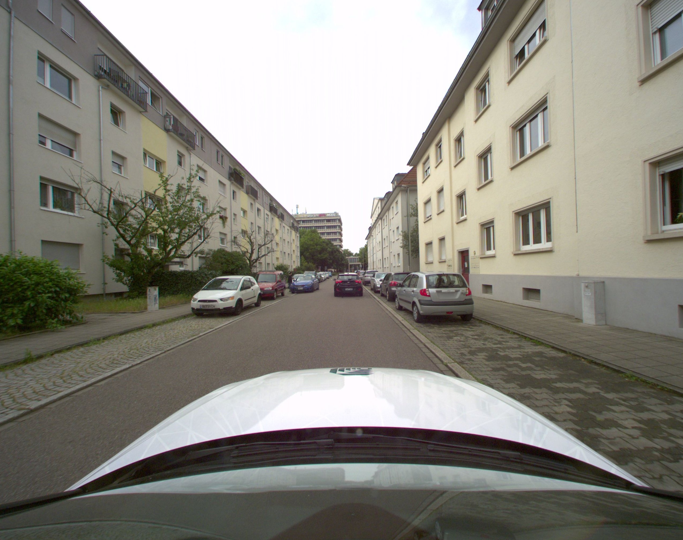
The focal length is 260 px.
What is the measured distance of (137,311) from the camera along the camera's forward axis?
33.8 feet

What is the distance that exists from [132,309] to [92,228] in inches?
272

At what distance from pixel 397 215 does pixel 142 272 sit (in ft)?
79.8

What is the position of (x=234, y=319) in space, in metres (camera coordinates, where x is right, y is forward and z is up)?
(-3.73, 9.17, -1.73)

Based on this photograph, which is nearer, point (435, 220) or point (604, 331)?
point (604, 331)

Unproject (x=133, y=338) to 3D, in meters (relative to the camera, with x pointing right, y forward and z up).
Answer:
(-5.33, 6.79, -1.74)

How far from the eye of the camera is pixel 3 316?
6.62 metres

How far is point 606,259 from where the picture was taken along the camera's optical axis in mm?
5703

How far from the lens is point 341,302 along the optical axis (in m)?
12.8

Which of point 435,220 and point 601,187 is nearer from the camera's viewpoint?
point 601,187

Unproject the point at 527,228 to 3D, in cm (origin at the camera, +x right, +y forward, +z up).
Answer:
(670, 915, 149)

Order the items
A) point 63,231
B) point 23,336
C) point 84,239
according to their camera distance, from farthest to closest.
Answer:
1. point 84,239
2. point 63,231
3. point 23,336

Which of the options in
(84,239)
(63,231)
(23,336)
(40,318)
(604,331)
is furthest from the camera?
(84,239)

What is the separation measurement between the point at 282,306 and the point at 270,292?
3.21 meters

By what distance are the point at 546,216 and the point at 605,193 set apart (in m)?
2.34

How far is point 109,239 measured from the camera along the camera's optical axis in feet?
48.5

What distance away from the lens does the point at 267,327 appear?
741cm

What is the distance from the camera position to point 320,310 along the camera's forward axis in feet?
33.3

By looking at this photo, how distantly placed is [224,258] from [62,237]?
11914 millimetres

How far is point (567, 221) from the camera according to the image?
274 inches

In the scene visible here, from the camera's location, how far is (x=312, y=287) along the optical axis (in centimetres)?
2060

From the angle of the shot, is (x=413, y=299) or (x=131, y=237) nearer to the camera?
(x=413, y=299)

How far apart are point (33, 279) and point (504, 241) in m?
14.6
